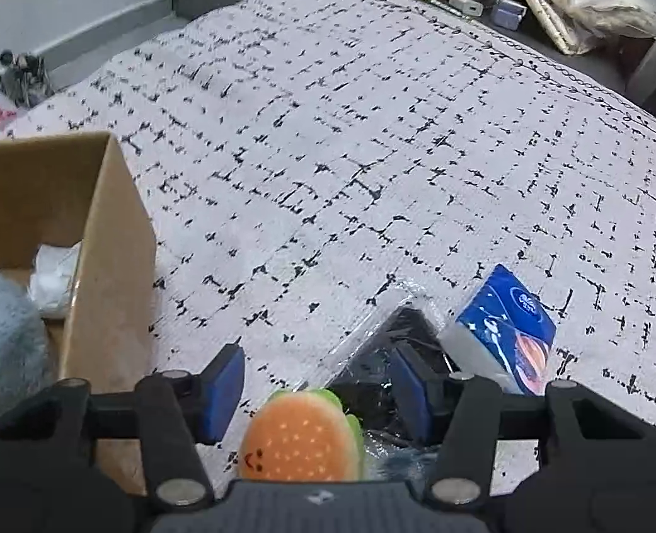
depth to the point at (91, 280) (centimetres): 14
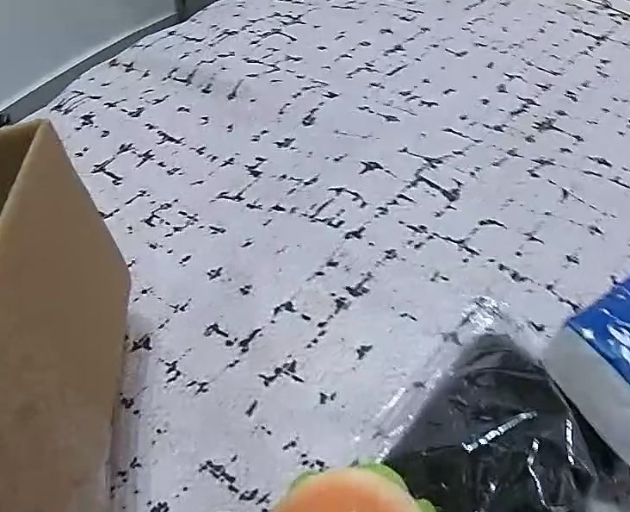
depth to the point at (254, 327) (centimetres): 24
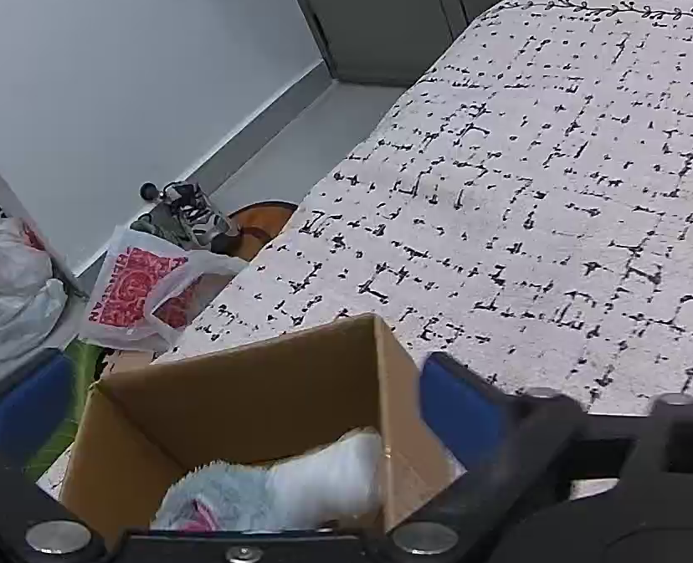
depth to the point at (86, 115) (centimetres): 123
